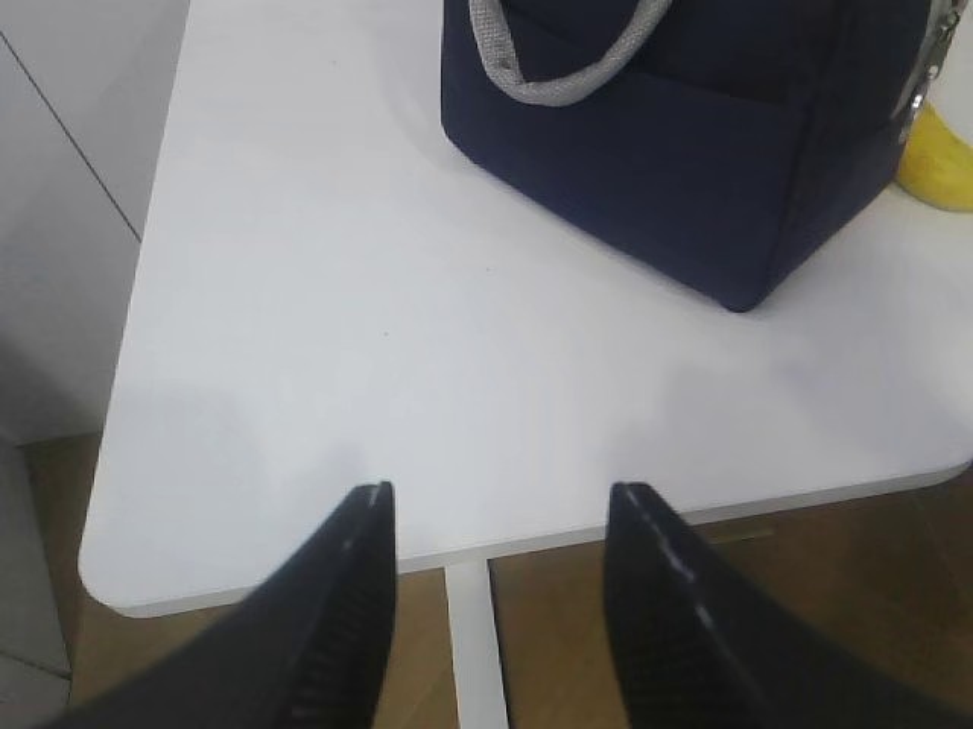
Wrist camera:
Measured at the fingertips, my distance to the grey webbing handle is 25 cm.
